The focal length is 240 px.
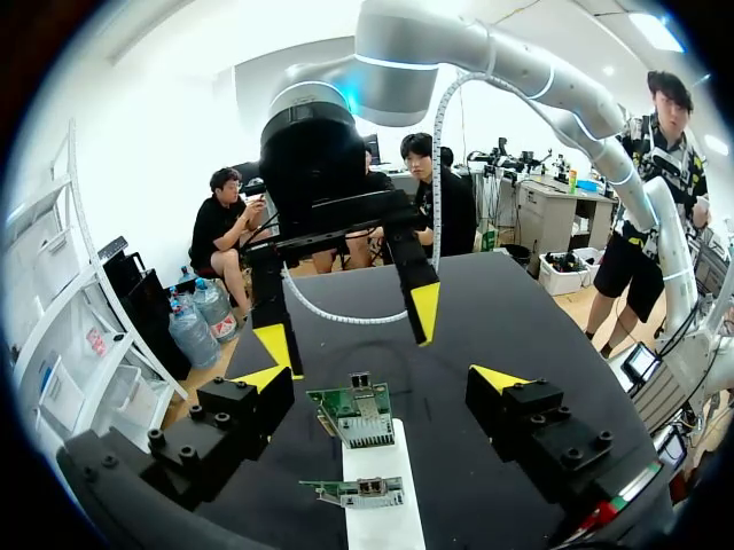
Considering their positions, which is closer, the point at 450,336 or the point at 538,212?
the point at 450,336

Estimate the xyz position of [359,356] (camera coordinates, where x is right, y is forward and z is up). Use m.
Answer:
(-0.032, 0.386, -0.127)

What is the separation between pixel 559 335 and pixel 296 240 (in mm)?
458

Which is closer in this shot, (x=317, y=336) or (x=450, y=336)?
(x=450, y=336)

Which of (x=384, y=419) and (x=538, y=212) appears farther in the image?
(x=538, y=212)

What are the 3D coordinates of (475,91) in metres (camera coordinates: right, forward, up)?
(1.117, 1.982, 2.188)

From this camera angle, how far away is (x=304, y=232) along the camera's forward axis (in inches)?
6.39

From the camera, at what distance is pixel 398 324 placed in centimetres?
44.3

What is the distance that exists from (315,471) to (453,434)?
18.0cm

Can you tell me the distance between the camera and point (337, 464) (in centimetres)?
23.1

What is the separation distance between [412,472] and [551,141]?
335.0 centimetres

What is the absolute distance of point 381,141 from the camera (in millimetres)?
2409

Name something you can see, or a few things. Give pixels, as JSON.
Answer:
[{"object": "metal network port", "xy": [361, 382]}]

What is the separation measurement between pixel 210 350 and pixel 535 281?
1.762 metres

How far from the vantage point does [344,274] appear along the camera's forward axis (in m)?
0.620

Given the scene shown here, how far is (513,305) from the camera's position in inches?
17.40

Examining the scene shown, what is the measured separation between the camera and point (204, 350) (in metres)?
1.243

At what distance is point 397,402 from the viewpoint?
1.003 ft
